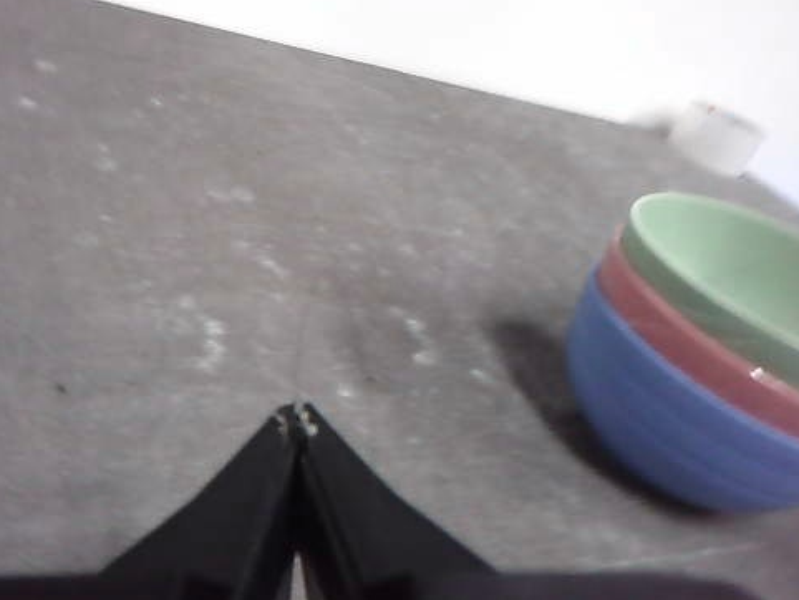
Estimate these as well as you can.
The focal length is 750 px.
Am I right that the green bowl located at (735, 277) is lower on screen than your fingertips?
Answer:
No.
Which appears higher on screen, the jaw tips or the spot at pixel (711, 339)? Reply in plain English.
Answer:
The spot at pixel (711, 339) is higher in the image.
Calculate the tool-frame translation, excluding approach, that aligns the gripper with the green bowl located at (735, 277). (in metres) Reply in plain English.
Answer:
The in-plane displacement from the gripper axis to the green bowl located at (735, 277) amounts to 0.242 metres right and 0.075 metres down.
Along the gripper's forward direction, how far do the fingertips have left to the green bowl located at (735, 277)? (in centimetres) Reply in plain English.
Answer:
Moving straight along its axis, the tool tip reaches the level of the green bowl located at (735, 277) after 27.7 centimetres.
